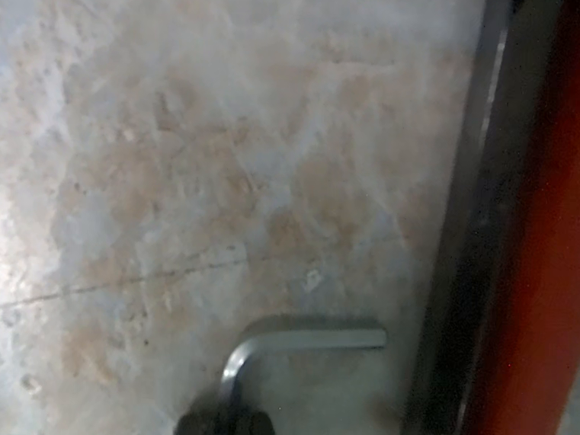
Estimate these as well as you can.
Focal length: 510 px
Prompt: Work out how far the spot at <517, 75> is from the camera's viewpoint.
[A] 5.1 centimeters
[B] 8.0 centimeters
Response: B

Prompt: Say the depth of the spot at <160, 401>.
[A] 9.5 centimeters
[B] 25.8 centimeters
[C] 42.6 centimeters
[D] 15.7 centimeters
Response: A

Prompt: Determine whether the spot at <91, 388> is positioned at a distance of less than 20 centimeters from the camera.
[A] No
[B] Yes
Response: B

Prompt: How far into the scene is the spot at <161, 66>, counting from the camera?
[A] 11.3 centimeters
[B] 7.1 centimeters
Response: B

Prompt: How far away from the viewer does the spot at <95, 304> sit?
[A] 33.1 centimeters
[B] 8.4 centimeters
[C] 21.0 centimeters
[D] 13.3 centimeters
Response: B

